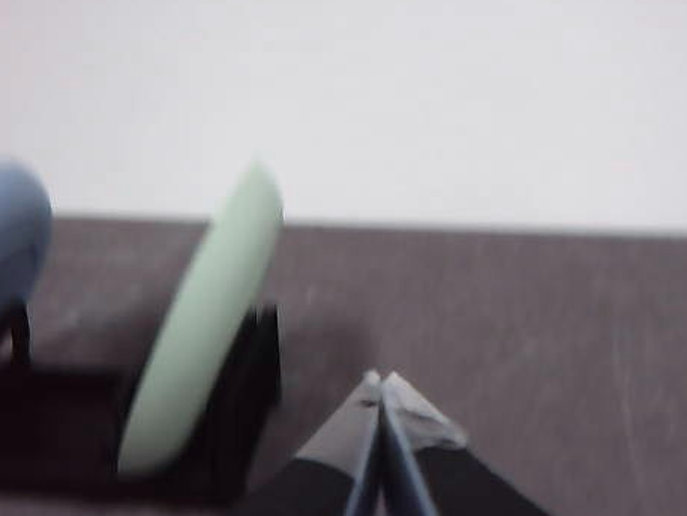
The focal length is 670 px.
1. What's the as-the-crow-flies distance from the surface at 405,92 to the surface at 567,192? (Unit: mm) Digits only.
227
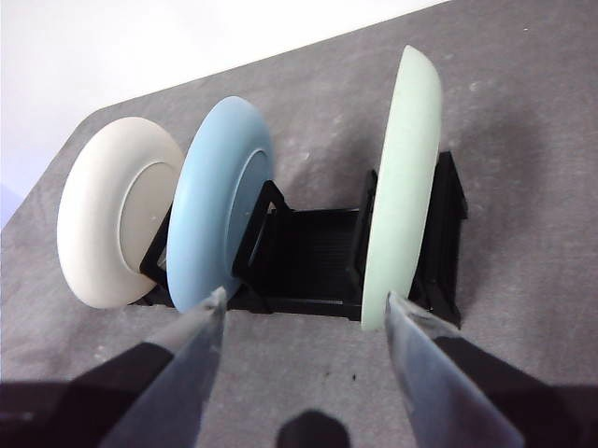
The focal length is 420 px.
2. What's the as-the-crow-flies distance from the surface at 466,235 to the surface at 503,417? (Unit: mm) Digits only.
321
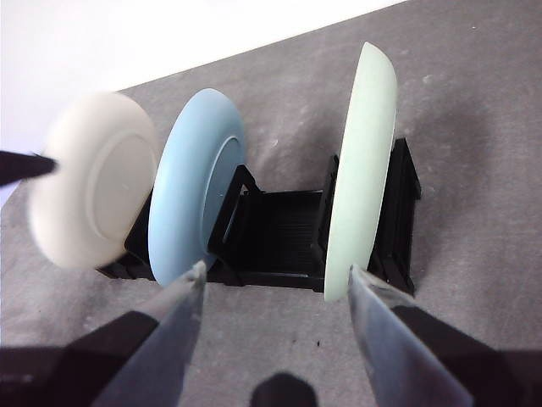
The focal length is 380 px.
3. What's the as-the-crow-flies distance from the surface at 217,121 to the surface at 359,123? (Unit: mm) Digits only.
154
